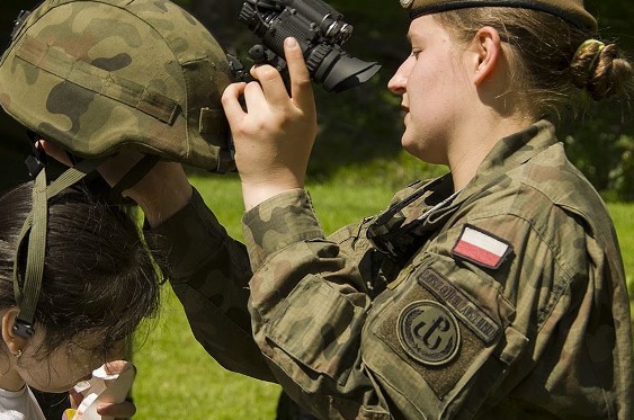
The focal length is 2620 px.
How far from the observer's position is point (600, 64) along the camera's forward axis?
3.85 metres

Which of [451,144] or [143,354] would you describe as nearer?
[451,144]

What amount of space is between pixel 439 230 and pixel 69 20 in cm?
64

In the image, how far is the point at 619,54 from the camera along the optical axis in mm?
3932

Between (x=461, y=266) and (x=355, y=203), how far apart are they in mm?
16724

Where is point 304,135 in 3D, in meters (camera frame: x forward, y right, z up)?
(3.83, -0.02, 0.11)

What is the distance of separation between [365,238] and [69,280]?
2.38 feet

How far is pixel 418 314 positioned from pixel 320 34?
1.91 feet

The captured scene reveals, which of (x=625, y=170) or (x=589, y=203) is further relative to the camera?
(x=625, y=170)

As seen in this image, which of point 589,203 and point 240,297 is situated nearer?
point 589,203

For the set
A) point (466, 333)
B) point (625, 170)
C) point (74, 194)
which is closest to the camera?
point (466, 333)

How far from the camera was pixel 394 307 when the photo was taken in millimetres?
3497

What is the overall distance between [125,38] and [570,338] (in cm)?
83

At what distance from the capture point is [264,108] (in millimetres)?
3813

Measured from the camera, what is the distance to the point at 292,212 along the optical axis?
373 centimetres

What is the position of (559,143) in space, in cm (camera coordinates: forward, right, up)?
(391, 36, 10)

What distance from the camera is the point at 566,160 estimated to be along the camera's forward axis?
152 inches

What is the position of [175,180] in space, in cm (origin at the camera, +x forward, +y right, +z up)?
(434, -23, 5)

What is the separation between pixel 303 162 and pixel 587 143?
743 inches

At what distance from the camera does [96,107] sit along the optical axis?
12.7 ft

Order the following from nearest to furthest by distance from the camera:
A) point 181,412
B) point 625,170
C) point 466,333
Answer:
1. point 466,333
2. point 181,412
3. point 625,170

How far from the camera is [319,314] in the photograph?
352 centimetres

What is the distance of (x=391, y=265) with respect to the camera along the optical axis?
4.15 m
